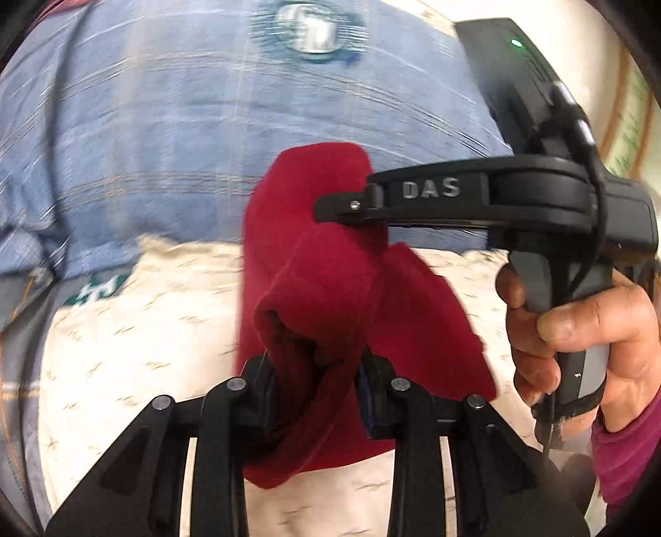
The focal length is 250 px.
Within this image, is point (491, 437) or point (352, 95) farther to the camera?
point (352, 95)

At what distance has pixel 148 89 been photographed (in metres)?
0.190

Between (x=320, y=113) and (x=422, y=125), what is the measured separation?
6.75 inches

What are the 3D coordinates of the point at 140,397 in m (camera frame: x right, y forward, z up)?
(-0.148, 0.154, -0.106)

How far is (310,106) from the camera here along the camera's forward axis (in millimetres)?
274

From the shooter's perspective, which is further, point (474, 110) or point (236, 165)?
point (474, 110)

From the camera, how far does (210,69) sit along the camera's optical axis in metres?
0.208

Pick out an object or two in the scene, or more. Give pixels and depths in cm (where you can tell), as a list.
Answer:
- red garment [331,264]
- cream patterned sheet [136,331]: 19.8 cm
- blue checked quilt [165,124]: 21.8 cm
- magenta sleeve [628,446]

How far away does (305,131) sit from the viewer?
285mm

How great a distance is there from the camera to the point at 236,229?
308 mm

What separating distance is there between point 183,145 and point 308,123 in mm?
155

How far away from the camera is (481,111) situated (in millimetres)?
345

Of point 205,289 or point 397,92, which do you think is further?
point 397,92

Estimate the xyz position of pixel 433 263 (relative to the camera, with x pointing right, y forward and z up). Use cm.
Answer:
(20.1, 41.6, 1.3)

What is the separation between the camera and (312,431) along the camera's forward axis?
0.085 metres

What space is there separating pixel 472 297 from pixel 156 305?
1.463 ft

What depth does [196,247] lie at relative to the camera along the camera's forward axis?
292 millimetres

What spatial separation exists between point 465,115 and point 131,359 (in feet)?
1.918
